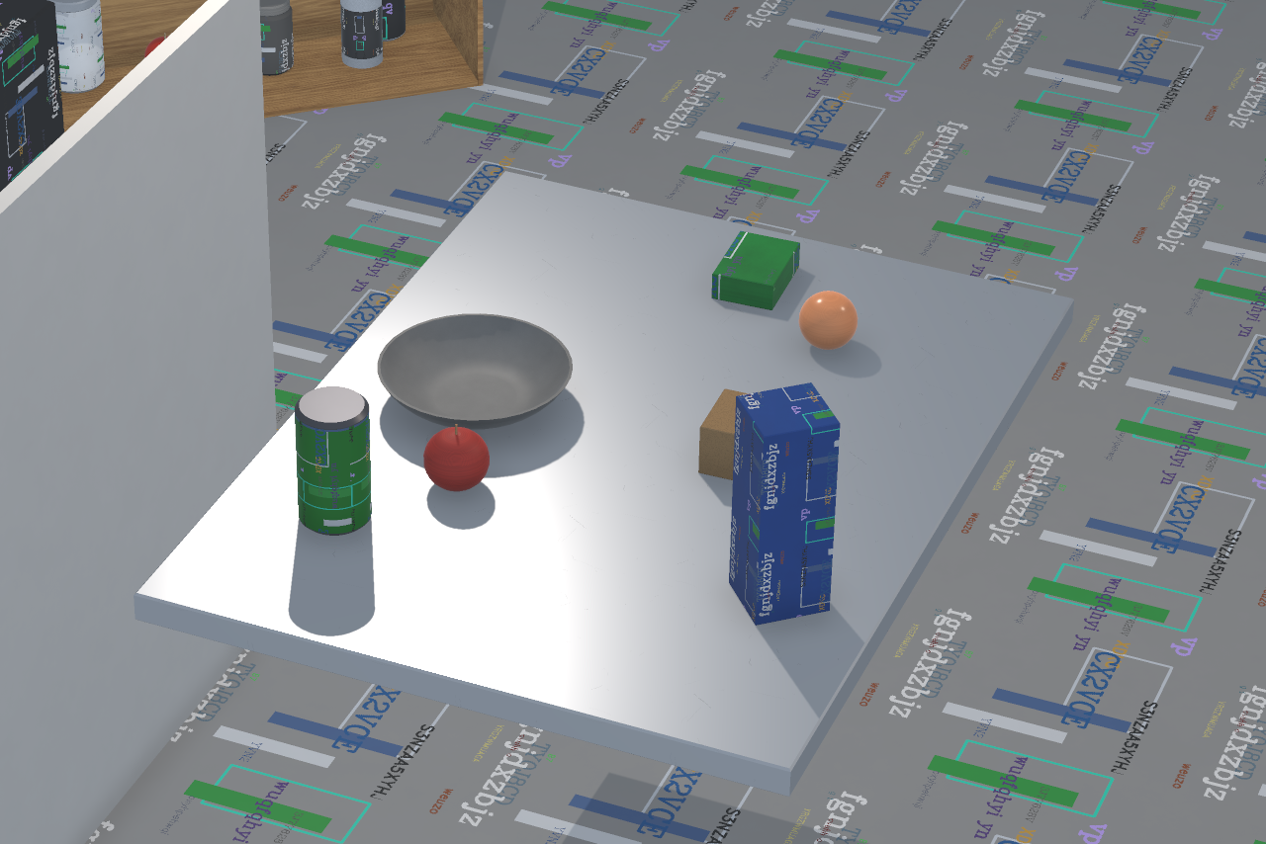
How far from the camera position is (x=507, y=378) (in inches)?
146.55

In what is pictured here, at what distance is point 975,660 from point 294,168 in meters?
1.370

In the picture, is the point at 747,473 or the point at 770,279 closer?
the point at 747,473

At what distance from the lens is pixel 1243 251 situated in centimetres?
518.8

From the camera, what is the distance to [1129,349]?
498.5 centimetres

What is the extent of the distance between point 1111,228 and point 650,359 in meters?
1.607

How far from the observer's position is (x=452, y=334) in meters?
3.745

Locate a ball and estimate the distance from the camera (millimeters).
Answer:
[828,320], 3744 millimeters

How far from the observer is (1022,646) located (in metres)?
4.462

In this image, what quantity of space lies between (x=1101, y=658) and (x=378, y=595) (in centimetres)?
126.3

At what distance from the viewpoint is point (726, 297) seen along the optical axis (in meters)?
3.847

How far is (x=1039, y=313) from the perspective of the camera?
151.25 inches

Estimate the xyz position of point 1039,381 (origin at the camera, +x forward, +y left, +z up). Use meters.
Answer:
(4.918, -0.509, 0.050)

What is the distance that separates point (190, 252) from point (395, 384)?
0.468 meters

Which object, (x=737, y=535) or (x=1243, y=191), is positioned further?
(x=1243, y=191)

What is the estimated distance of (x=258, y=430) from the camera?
14.204ft

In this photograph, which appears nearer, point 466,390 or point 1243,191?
point 466,390

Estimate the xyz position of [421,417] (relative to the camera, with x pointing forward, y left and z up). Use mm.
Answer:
(3629, 195, 4)
